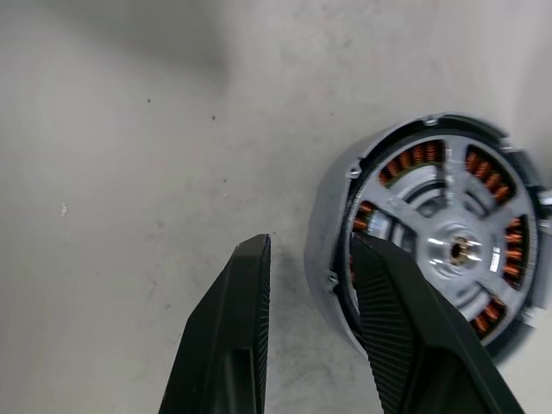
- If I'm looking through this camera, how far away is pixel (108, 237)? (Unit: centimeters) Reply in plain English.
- Close to 11.5cm.
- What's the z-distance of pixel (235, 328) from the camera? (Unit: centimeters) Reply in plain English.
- 6.2cm.
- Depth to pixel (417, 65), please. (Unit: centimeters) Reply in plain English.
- About 15.0cm from the camera.
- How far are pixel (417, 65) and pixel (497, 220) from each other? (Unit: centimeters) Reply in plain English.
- About 7.5cm apart.
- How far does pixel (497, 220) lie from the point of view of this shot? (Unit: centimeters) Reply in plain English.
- Roughly 12.5cm from the viewpoint.
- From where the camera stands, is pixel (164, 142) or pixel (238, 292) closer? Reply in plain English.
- Pixel (238, 292), by the look of it.
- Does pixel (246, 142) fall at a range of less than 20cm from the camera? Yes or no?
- Yes
